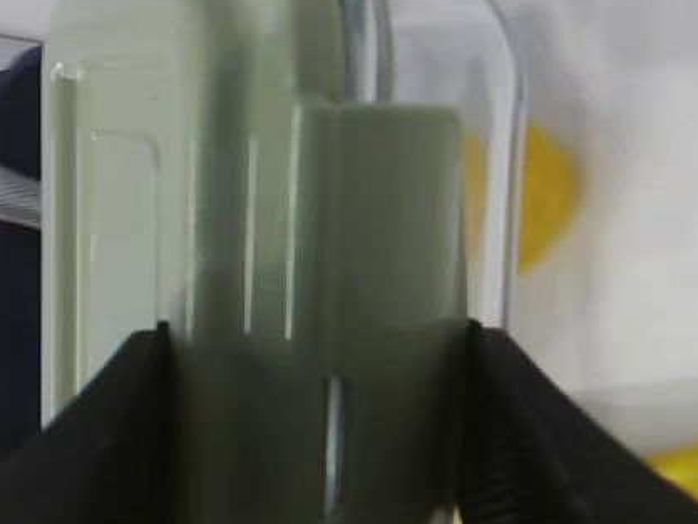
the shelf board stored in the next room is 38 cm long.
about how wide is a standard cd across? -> a standard cd is about 12 centimeters across.
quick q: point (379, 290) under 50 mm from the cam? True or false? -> False.
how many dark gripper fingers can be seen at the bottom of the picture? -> two of them
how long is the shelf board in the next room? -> 38 cm
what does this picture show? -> it's a blurry close-up of a pale green object between two dark gripper fingers, with white and yellow areas behind it.
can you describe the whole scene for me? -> a pale green plastic-looking object fills much of the view, with dark gripper fingers on either side near the bottom. behind it there's a clear-edged shape, a whitish area with a yellow-orange patch, and something dark on the left. the picture is quite blurry.
